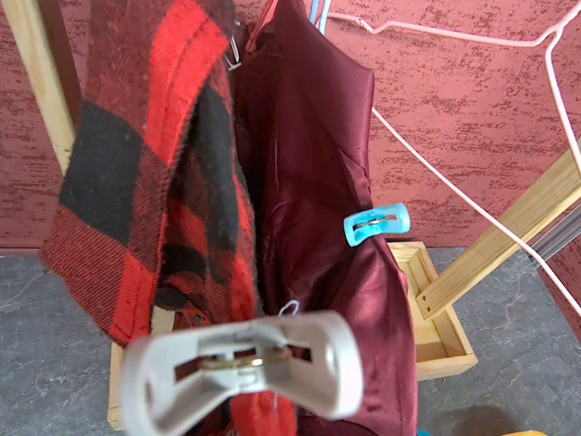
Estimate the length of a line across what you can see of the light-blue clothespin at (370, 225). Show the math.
Real size ≈ 3.1 cm
Edges: (345, 232), (408, 215)
Size in pixels = √((408 - 345)² + (232 - 215)²) = 65 px
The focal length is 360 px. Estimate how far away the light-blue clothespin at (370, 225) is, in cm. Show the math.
Distance from the camera = focal length · real size / size in pixels = 360 · 3.1 / 65 = 17.2 cm
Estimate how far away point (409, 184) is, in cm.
62.4
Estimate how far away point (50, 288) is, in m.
0.57
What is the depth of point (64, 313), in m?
0.56
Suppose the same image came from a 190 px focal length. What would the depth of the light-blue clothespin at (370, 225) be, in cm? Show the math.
Distance from the camera = focal length · real size / size in pixels = 190 · 3.1 / 65 = 9.1 cm
